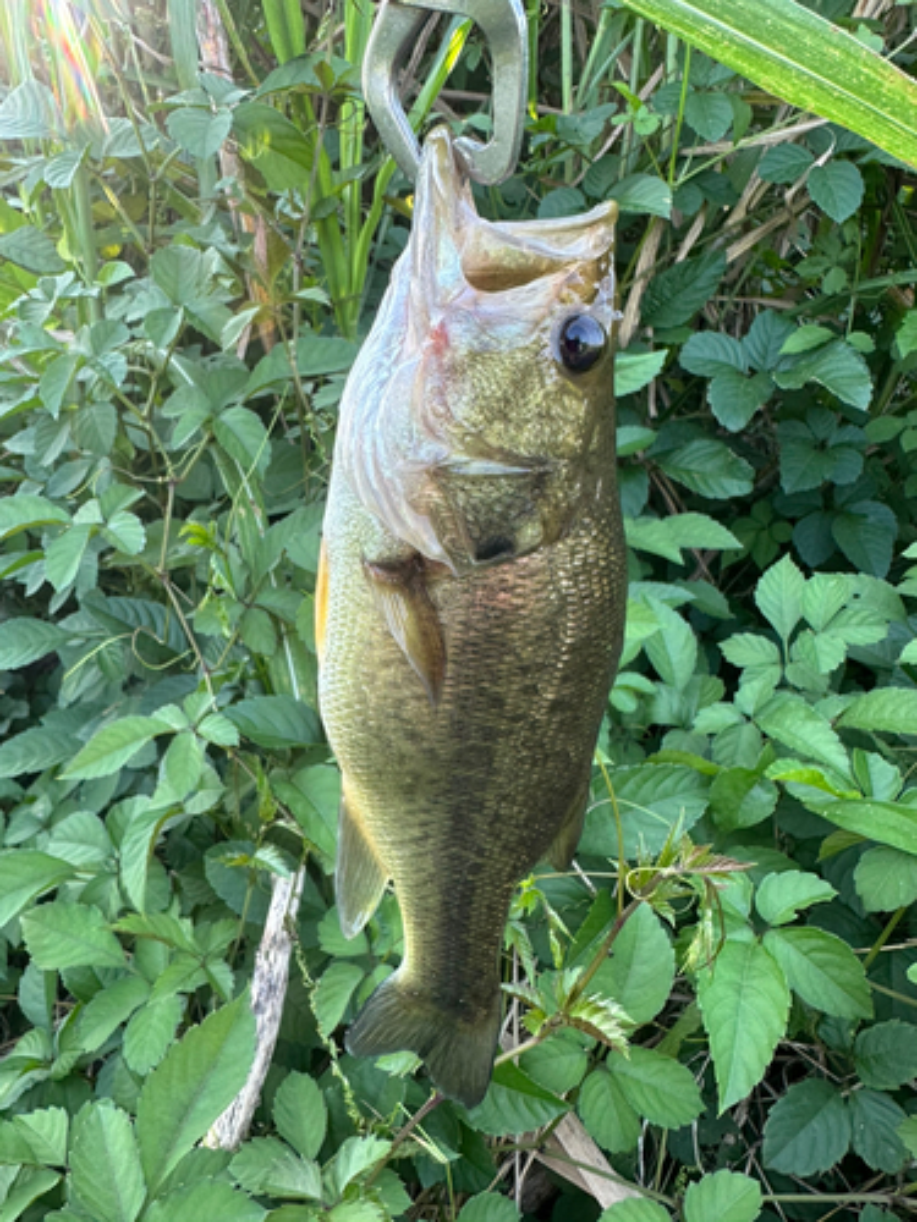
From the lens, the green leaf @ x=194, y=1088 is about 47.6 cm away.
From the camera's viewpoint, the farther of the spot at x=844, y=805 and the spot at x=553, y=377 is the spot at x=844, y=805.
Seen from the camera, the spot at x=534, y=548 lies at a depth of 47.4 cm.
The spot at x=903, y=98 has a depth from the camera of 42.1 cm.
